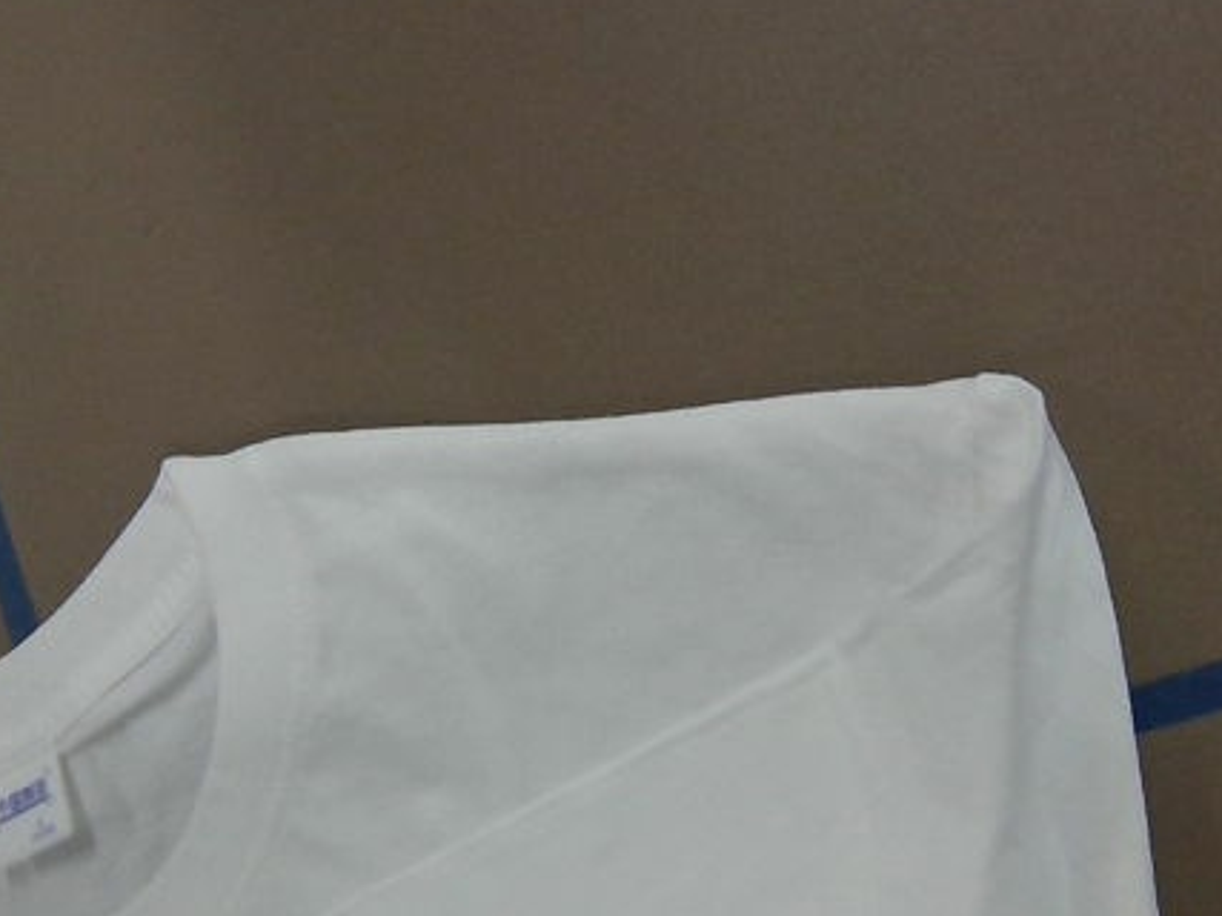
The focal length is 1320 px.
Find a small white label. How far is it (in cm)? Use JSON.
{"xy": [21, 808], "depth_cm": 34.5}
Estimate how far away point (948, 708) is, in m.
0.28
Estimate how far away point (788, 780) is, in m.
0.29
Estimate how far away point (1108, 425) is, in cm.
28.1
